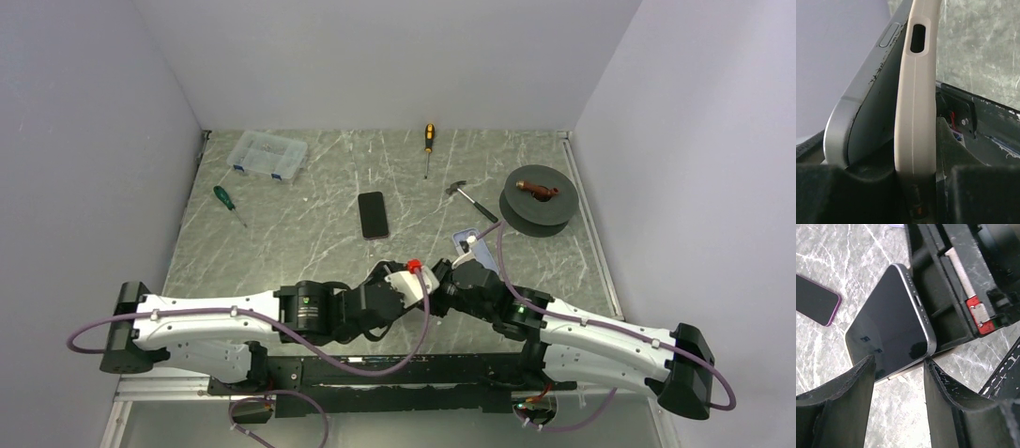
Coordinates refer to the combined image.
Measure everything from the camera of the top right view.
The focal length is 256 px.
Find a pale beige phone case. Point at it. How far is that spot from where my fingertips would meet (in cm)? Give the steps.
Where the fingertips would meet: pixel (928, 120), depth: about 14.9 cm
Pale beige phone case: pixel (917, 95), depth: about 8.6 cm
Ahead = object depth - fingertip depth = 8.6 - 14.9 = -6.3 cm
Right of the fingertips: about -0.1 cm
Down from the fingertips: about -1.6 cm
Distance = sqrt(ahead^2 + right^2 + down^2) = sqrt((-6.3)^2 + (-0.1)^2 + (-1.6)^2) = 6.5 cm
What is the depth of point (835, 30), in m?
0.668
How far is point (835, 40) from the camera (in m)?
0.674
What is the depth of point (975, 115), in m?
0.430
